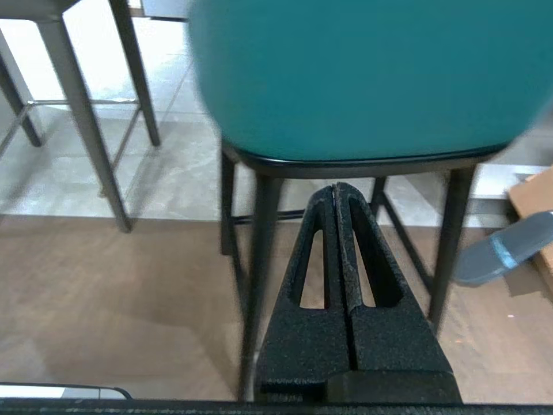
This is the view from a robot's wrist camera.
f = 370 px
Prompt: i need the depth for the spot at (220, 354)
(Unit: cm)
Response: 79.9 cm

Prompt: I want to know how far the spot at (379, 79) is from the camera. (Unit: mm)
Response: 284 mm

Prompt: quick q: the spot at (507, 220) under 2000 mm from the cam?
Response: Yes

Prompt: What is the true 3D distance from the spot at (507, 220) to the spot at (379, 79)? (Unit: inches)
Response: 40.6 in

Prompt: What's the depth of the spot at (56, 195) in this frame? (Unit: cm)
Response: 115.2 cm

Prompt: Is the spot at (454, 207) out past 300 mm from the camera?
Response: Yes

